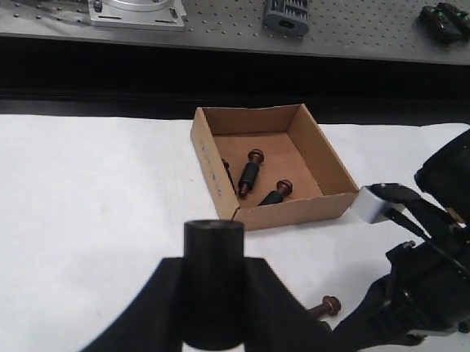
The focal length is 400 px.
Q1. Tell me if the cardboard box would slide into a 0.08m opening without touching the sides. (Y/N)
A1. N

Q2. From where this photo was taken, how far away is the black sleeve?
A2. about 0.465m

